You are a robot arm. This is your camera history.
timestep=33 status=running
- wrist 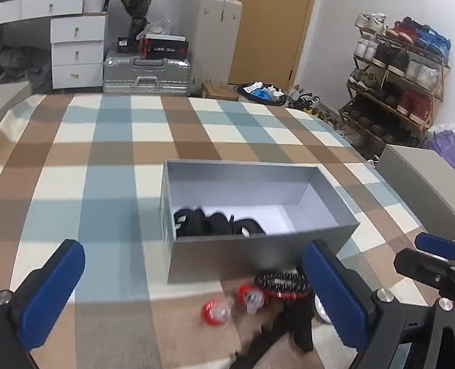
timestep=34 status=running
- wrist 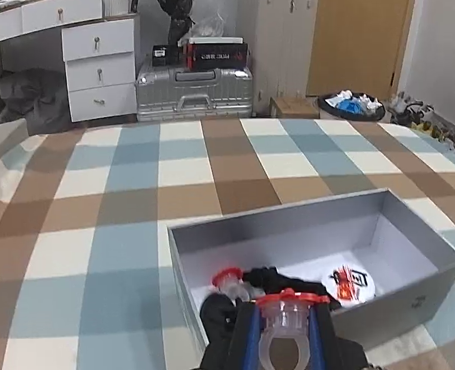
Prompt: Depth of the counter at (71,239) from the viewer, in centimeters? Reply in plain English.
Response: From the viewpoint of this photo, the counter at (71,239) is 30.5 cm away.

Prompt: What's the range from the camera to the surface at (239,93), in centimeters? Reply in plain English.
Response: From where the picture was taken, the surface at (239,93) is about 138.1 cm away.

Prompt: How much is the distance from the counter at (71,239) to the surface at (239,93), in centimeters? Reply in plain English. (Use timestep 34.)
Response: The distance of the counter at (71,239) from the surface at (239,93) is about 117.4 cm.

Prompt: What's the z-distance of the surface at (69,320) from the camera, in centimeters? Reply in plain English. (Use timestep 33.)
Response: From the lens, the surface at (69,320) is about 15.2 cm away.

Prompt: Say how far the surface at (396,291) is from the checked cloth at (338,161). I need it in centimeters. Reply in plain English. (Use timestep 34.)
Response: Measured point to point, the surface at (396,291) and the checked cloth at (338,161) are 29.7 cm apart.

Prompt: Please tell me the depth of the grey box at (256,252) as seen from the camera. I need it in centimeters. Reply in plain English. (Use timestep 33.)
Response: The estimated depth of the grey box at (256,252) from the camera is 20.4 cm.

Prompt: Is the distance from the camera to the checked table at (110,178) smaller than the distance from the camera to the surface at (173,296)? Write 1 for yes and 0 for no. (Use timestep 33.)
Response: 0

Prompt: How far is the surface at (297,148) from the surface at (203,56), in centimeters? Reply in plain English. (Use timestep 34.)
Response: The estimated distance from the surface at (203,56) to the surface at (297,148) is 96.9 cm.

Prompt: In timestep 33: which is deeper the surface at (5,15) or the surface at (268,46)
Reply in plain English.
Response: Between the surface at (268,46) and the surface at (5,15), the one that lies farther from the camera is the surface at (268,46).

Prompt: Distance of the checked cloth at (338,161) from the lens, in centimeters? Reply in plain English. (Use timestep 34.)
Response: The checked cloth at (338,161) sits 44.5 cm from the camera.

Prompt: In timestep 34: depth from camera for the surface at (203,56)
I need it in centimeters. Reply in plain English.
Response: From where the picture was taken, the surface at (203,56) is about 130.2 cm away.

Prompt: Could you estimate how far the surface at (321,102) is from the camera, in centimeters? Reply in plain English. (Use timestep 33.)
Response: The z-distance from the camera to the surface at (321,102) is 215.9 cm.

